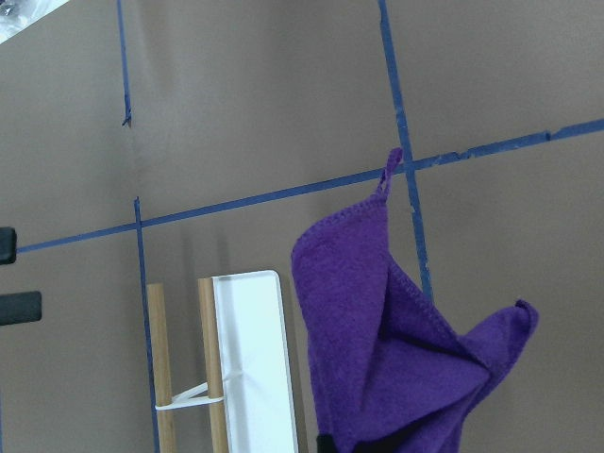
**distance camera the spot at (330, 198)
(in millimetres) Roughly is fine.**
497 mm, roughly.

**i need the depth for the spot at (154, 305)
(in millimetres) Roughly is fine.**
The camera is 444 mm from the spot at (154, 305).

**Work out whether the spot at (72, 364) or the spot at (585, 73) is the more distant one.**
The spot at (72, 364) is deeper.

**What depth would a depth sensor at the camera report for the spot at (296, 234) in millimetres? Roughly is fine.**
Estimated at 517 mm.

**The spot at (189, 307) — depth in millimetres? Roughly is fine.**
Depth: 595 mm.

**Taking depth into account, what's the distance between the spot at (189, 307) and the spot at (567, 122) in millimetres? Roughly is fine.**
~487 mm

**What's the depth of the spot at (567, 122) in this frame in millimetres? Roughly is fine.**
Close to 388 mm.

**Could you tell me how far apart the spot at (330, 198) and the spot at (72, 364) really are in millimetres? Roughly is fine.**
That's roughly 525 mm.

